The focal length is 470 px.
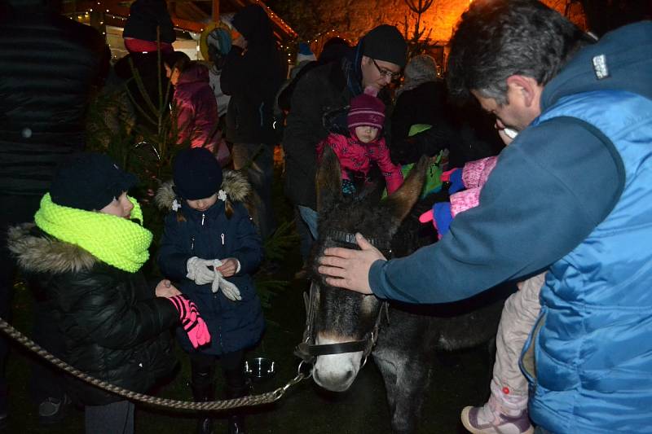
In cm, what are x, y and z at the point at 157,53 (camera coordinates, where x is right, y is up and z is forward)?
(-162, 157, 453)

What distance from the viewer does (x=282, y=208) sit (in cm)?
841

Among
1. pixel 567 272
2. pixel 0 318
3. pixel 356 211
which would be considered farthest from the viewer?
pixel 356 211

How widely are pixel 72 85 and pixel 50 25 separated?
0.39 metres

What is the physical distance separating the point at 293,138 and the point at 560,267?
3024 millimetres

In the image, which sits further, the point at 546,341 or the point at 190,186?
the point at 190,186

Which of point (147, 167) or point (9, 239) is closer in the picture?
point (9, 239)

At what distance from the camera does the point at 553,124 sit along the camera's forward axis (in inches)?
51.3

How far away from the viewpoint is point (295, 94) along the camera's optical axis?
4141mm

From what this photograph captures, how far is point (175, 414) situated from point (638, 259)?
3.54 meters

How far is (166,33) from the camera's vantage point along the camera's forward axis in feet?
15.9

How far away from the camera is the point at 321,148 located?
4.02 metres

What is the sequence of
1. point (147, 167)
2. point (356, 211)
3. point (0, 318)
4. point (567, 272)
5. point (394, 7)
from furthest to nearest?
point (394, 7)
point (147, 167)
point (356, 211)
point (0, 318)
point (567, 272)

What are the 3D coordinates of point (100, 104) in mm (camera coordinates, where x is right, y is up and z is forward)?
(-2029, 1013, 4246)

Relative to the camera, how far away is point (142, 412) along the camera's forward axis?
379 cm

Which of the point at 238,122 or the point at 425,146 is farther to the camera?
the point at 238,122

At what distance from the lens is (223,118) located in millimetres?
6664

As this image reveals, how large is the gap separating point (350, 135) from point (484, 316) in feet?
5.95

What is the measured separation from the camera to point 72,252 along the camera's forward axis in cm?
232

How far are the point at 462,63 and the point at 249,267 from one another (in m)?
1.95

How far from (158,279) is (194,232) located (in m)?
0.55

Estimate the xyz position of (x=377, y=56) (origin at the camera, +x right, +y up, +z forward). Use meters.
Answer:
(0.44, 1.36, 4.00)

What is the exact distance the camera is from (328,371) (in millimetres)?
2393
